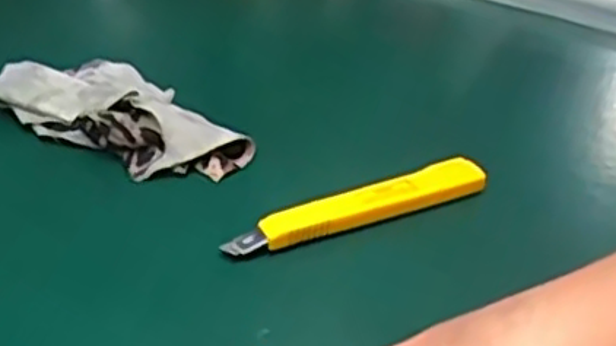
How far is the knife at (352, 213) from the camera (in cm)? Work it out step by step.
Edges: (219, 250), (484, 169)
Physical size across the view ≈ 12.6 cm
Size in pixels = √((484 - 219)² + (250 - 169)²) = 277 px
Focal length ≈ 880 px
Depth = focal length × physical size / size in pixels = 880 × 12.6 / 277 = 40.0 cm
